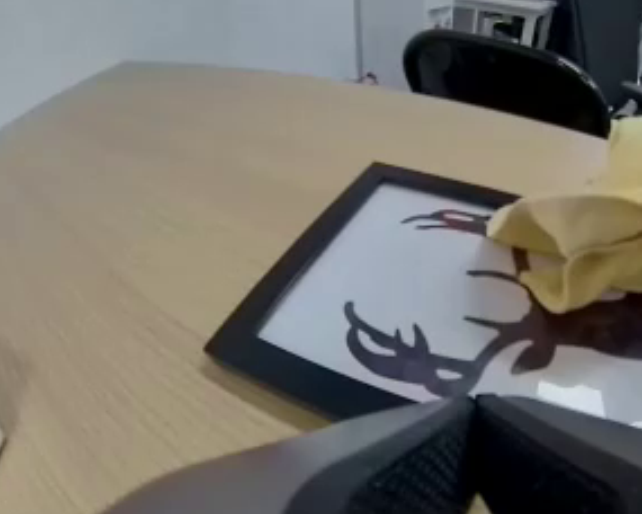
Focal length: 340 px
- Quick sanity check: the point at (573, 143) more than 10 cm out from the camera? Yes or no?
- Yes
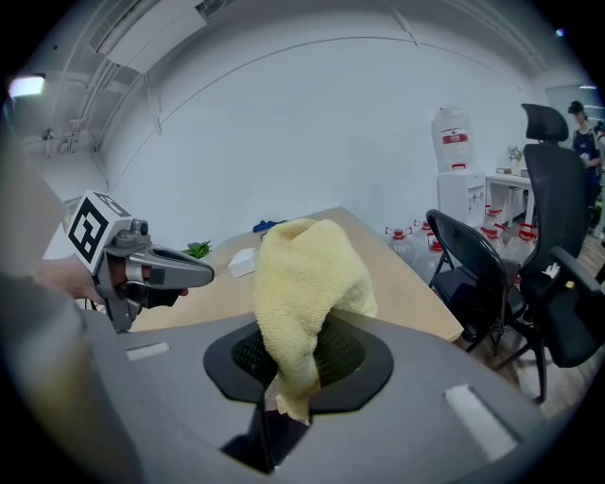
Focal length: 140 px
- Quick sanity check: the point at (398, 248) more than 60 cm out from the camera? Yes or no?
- Yes
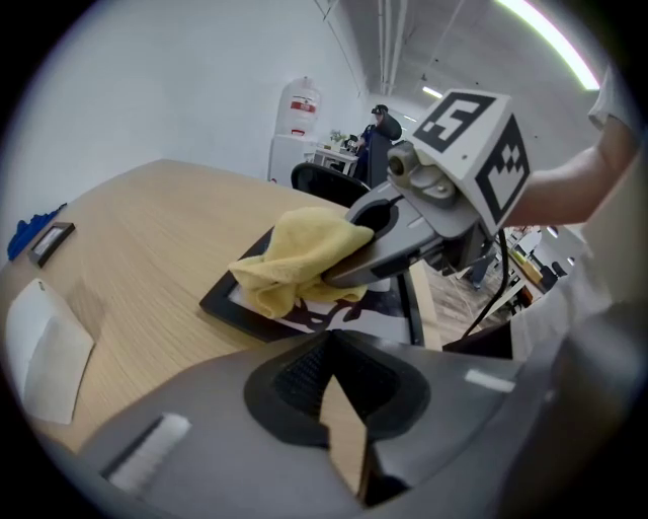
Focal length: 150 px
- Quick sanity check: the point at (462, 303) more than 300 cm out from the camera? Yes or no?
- No
